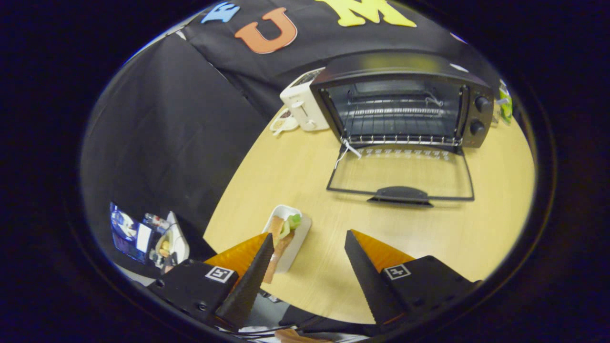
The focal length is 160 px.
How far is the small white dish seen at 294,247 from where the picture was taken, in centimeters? That's 25.6 cm.
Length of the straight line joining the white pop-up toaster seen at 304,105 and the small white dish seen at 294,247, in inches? It's about 14.7 in.
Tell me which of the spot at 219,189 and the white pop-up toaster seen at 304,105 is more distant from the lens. That's the spot at 219,189.
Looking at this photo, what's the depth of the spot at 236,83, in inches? 25.7 in from the camera.
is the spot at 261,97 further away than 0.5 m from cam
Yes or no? Yes
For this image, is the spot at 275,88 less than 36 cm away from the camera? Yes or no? No
